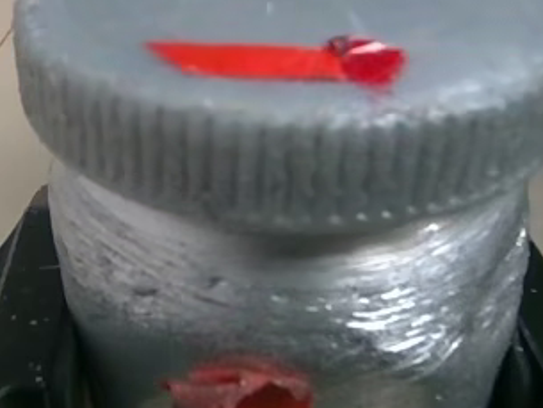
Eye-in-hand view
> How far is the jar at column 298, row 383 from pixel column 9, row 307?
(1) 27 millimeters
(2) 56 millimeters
1
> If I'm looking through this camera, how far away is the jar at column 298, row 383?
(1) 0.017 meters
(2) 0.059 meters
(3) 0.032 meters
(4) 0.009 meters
2
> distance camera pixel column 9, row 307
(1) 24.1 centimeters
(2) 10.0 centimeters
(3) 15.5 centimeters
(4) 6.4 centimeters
4
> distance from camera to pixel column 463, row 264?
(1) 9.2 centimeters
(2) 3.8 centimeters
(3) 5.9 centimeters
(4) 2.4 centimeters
3
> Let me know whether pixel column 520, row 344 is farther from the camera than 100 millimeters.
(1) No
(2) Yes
1
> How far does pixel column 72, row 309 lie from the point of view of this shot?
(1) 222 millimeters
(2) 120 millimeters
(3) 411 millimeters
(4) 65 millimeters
4
